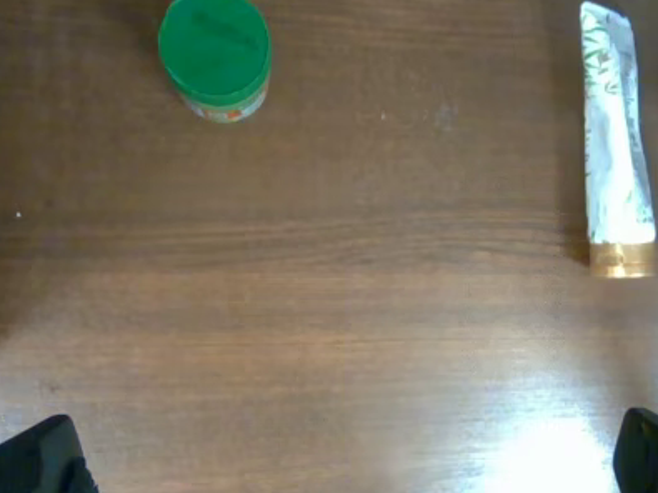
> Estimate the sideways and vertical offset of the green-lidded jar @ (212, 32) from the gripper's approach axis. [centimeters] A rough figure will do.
Move 8 centimeters to the left and 5 centimeters up.
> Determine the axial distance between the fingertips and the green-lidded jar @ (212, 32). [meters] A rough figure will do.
Still 0.28 meters.
